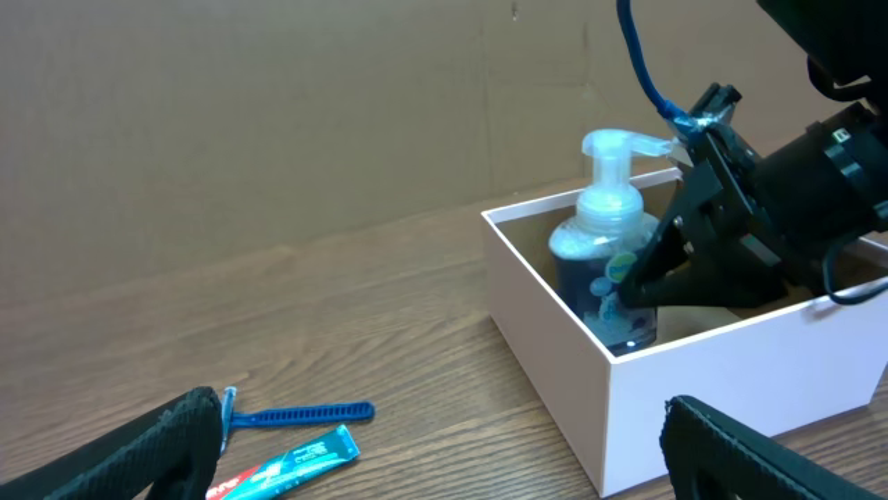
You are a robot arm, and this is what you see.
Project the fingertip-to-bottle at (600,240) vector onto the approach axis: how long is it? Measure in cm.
20.9

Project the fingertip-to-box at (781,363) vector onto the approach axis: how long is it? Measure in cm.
11.0

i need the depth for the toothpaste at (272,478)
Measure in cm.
27.4

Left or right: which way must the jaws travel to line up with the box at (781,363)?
right

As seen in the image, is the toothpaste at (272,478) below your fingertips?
yes

